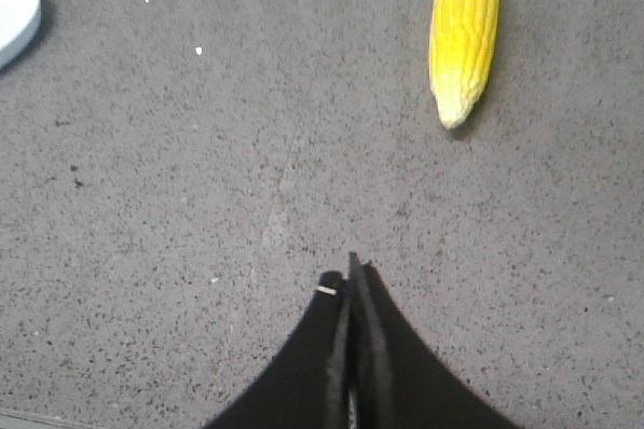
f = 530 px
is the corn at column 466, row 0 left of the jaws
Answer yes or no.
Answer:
No.
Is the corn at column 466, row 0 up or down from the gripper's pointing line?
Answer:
Up.
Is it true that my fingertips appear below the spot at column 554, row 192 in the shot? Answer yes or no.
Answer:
Yes.
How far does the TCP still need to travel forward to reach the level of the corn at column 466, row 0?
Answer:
About 12.5 in.
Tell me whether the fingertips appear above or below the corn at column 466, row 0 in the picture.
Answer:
Below.
